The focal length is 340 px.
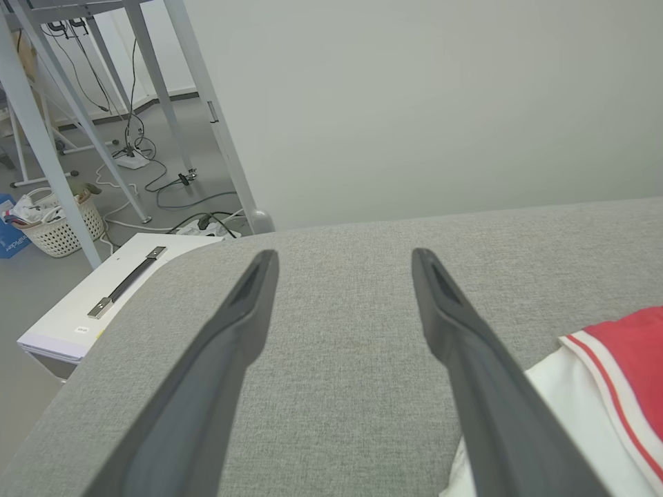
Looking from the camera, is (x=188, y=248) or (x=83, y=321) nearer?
(x=83, y=321)

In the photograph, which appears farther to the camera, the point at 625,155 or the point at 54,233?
the point at 54,233

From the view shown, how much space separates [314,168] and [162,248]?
16.41 inches

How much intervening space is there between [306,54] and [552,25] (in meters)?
0.318

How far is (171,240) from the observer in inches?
30.75

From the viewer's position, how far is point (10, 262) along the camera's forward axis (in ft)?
3.976

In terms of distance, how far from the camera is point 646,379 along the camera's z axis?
183 millimetres

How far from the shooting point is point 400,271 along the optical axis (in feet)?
0.953

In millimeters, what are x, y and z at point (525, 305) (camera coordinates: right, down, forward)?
(138, 40, 238)

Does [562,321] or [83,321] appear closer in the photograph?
[562,321]

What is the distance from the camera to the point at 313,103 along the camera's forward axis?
20.04 inches

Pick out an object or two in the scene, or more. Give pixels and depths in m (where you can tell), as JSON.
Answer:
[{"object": "woven basket", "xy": [61, 228]}, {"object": "white case", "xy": [118, 290], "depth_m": 0.662}]

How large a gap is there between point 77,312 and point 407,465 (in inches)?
27.12

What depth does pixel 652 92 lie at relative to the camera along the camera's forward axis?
43.2 centimetres

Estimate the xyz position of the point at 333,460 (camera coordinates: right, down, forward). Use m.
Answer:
(0.001, 0.116, 0.186)

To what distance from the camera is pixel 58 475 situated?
214 millimetres

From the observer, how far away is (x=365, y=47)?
449mm

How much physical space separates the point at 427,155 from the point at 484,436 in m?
0.528
